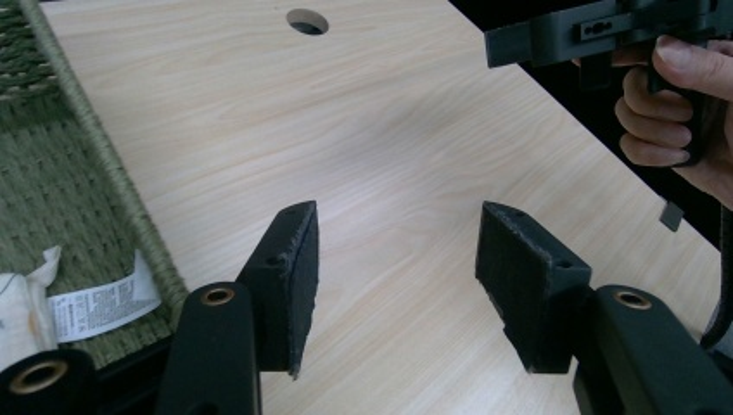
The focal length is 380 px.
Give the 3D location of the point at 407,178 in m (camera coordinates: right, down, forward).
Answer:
(0.038, -0.027, 0.354)

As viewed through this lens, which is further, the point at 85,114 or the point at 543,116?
the point at 543,116

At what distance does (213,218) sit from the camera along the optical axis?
0.278m

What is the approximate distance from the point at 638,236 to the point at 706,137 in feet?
0.710

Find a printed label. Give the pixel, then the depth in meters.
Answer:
(106,300), 0.221 meters

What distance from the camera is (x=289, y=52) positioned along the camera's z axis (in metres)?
0.399

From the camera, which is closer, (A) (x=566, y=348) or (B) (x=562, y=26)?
(A) (x=566, y=348)

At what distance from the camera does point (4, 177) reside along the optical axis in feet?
0.802

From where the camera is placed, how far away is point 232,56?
37.1cm

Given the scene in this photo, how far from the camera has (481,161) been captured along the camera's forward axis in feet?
1.308

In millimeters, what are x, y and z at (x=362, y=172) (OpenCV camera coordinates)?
(-4, -33, 343)

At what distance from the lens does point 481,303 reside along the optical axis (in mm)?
308

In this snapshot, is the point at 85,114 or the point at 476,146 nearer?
the point at 85,114

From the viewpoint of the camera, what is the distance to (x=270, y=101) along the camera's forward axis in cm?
35.5

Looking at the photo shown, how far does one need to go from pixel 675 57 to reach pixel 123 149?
35.6 cm

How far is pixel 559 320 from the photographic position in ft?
0.211

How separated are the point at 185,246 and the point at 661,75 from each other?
308mm

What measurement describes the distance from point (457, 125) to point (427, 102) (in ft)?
0.137
